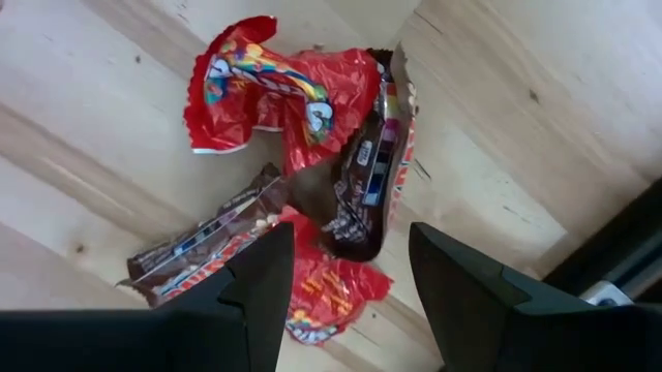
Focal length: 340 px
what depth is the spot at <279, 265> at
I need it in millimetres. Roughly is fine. 85 mm
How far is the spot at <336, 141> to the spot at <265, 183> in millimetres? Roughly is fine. 38 mm
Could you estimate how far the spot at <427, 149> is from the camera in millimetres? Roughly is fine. 161 mm
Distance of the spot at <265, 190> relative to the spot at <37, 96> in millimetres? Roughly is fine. 108 mm
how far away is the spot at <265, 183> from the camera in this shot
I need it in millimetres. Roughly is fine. 145 mm
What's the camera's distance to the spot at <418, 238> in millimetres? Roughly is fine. 97 mm
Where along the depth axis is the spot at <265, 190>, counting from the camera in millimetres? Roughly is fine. 142 mm
